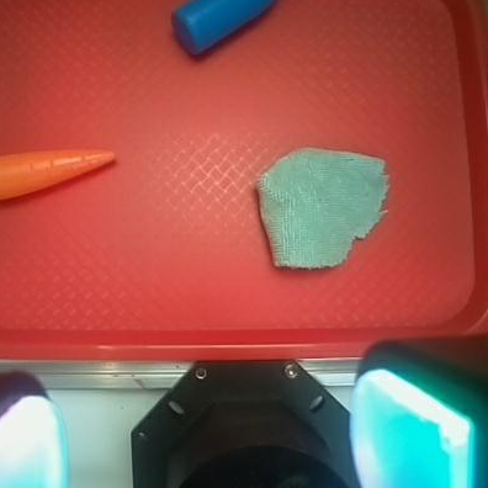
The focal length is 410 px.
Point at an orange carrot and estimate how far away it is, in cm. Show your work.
Pixel: (32, 174)
Edge pixels: (19, 153), (25, 195)
Apparent size = sqrt((25 - 19)^2 + (195 - 153)^2) = 42 px
Real size: about 2.9 cm
Depth = focal length * real size / apparent size = 410 * 2.9 / 42 = 28.3 cm
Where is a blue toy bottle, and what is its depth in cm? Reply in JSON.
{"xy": [234, 3], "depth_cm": 28.0}
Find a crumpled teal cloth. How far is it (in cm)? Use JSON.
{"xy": [322, 207], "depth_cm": 28.7}
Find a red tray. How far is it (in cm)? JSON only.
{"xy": [206, 313], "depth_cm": 28.8}
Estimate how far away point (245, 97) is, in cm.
29.7
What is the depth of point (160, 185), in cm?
29.2
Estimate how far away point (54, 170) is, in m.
0.277
